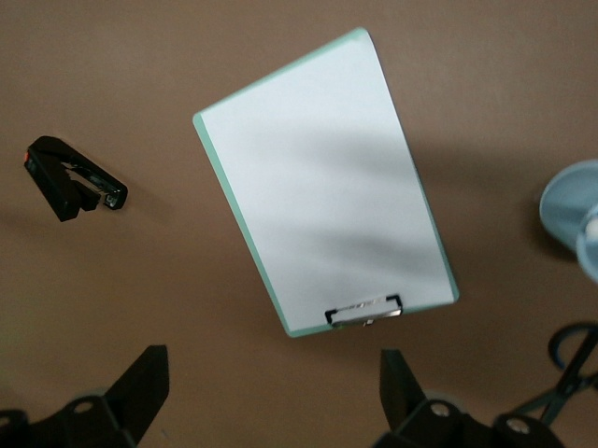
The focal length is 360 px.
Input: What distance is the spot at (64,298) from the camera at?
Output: 590 mm
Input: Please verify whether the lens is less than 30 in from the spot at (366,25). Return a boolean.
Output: true
